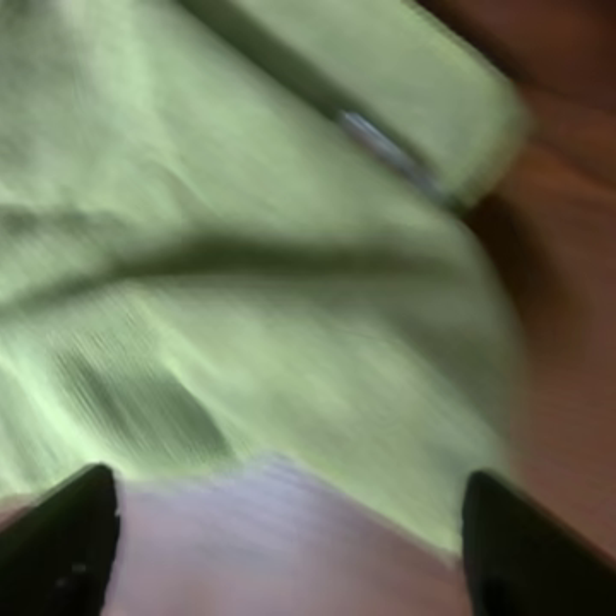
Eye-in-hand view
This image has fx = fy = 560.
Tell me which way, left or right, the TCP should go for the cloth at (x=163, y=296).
left

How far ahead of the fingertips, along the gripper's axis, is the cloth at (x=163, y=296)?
10.3 centimeters

